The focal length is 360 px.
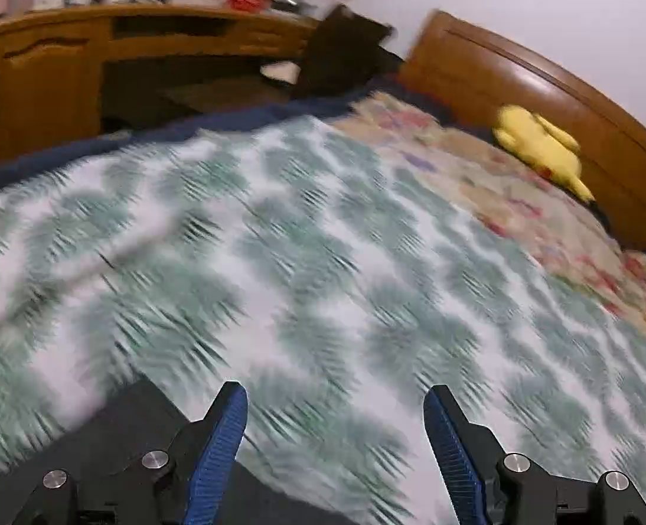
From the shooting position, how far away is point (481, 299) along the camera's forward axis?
0.497m

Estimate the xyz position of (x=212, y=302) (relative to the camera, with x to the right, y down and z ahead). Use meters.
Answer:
(-0.107, 0.038, 0.341)

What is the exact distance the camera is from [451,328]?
0.424 metres

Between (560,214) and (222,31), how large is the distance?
134.5cm

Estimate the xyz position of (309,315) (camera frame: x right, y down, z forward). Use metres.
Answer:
(-0.014, 0.054, 0.372)

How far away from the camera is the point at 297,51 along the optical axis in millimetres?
1501

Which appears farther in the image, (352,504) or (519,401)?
(519,401)

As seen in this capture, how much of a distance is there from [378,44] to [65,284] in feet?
4.291

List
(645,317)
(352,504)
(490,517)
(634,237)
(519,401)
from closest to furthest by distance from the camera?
1. (490,517)
2. (352,504)
3. (519,401)
4. (645,317)
5. (634,237)

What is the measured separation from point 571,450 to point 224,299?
430 millimetres

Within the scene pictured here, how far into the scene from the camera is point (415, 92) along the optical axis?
4.511 ft

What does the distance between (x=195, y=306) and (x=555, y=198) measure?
46.66 inches

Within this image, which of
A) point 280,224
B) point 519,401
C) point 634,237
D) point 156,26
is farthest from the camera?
point 634,237

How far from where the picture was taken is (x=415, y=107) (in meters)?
1.271

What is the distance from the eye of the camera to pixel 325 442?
269 millimetres

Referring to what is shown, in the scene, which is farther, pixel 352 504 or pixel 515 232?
pixel 515 232

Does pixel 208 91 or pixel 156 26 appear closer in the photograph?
pixel 156 26

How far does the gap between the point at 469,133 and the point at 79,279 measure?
1.307 meters

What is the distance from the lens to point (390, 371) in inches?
13.65

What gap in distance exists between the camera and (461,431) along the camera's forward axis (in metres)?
0.083

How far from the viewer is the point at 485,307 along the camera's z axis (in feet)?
1.586

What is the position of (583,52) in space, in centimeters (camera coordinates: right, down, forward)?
(111.4, -96.1, 108.6)

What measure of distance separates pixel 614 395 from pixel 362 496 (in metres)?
0.457
